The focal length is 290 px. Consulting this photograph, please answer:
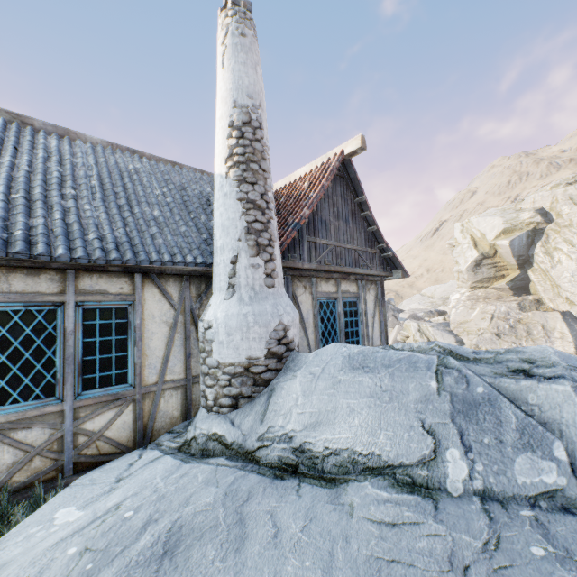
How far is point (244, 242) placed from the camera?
4.63m

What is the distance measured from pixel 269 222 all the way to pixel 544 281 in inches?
1282

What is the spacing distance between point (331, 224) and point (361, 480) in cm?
522

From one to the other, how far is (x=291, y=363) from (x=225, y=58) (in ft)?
17.8

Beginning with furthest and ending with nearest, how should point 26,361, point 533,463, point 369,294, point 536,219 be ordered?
1. point 536,219
2. point 369,294
3. point 26,361
4. point 533,463

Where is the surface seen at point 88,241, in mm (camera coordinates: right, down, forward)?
(-2807, -665, 4055)

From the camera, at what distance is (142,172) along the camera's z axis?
6.21 metres

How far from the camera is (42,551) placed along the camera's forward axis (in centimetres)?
235

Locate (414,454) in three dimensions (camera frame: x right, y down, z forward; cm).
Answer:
(122, 162, 280)

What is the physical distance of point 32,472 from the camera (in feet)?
11.8

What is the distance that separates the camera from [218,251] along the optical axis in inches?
189

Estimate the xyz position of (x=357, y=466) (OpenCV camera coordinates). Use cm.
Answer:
(70, 181, 293)

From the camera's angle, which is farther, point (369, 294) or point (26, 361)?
point (369, 294)

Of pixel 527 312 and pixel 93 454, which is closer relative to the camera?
pixel 93 454

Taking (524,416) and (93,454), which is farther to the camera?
(93,454)

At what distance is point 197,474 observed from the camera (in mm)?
3146

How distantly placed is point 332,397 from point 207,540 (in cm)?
188

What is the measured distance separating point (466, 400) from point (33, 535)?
4365mm

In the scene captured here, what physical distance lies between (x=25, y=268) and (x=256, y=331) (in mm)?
3108

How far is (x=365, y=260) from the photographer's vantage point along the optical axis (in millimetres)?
7543

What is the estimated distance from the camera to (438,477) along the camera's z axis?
2.61 metres

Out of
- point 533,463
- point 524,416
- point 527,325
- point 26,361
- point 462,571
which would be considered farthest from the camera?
point 527,325

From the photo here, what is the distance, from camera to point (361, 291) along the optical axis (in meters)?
7.51
